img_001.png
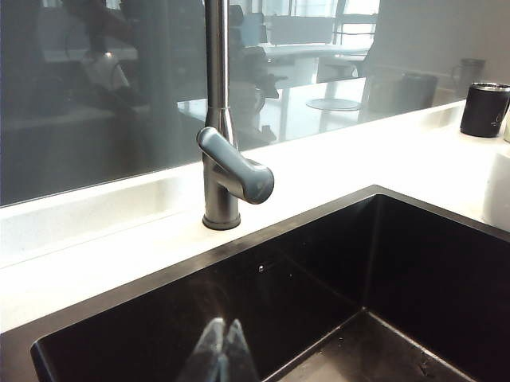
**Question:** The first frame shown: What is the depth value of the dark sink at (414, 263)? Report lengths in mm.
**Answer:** 504 mm.

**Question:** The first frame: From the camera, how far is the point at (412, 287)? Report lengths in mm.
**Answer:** 513 mm.

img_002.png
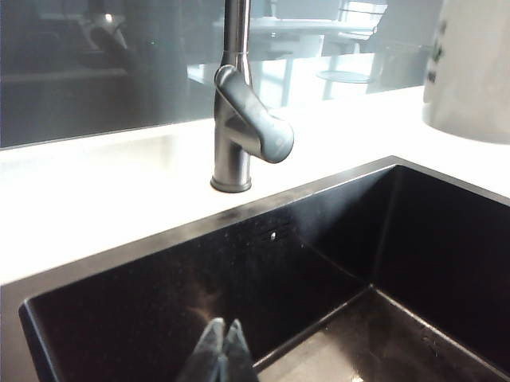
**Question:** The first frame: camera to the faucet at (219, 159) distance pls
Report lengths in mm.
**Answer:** 325 mm.

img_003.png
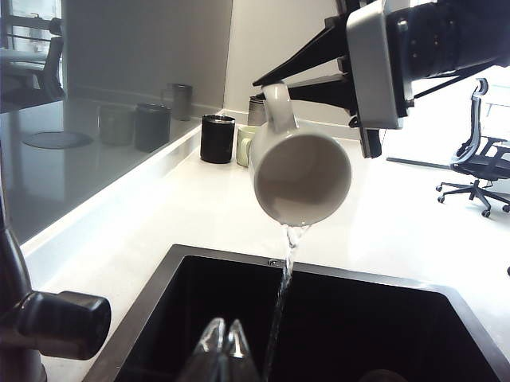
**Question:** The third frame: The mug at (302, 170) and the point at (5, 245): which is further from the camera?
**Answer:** The mug at (302, 170).

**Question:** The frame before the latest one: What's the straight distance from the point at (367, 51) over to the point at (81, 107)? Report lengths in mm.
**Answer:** 450 mm.

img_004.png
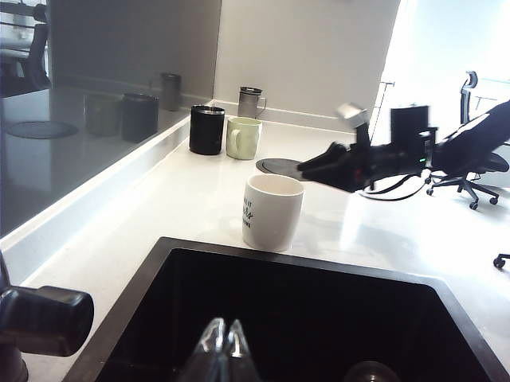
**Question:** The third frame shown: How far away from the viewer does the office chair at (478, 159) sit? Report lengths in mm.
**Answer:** 2954 mm.

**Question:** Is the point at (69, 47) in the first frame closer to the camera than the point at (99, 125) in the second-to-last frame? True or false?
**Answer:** True.

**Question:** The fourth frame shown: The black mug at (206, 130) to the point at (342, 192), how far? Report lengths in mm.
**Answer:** 358 mm.

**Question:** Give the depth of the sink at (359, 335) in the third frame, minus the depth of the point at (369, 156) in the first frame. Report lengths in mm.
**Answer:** -216 mm.

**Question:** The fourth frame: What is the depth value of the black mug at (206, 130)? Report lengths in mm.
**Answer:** 881 mm.

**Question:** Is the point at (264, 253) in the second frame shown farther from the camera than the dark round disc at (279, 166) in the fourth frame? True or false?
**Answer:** False.

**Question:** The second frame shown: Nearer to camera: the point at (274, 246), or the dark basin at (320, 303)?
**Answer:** The point at (274, 246).

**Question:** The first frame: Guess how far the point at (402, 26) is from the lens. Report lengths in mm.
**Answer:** 679 mm.

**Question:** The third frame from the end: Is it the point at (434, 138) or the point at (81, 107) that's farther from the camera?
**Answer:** The point at (434, 138).

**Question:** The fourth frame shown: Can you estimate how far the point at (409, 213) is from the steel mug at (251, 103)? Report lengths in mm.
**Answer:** 744 mm.

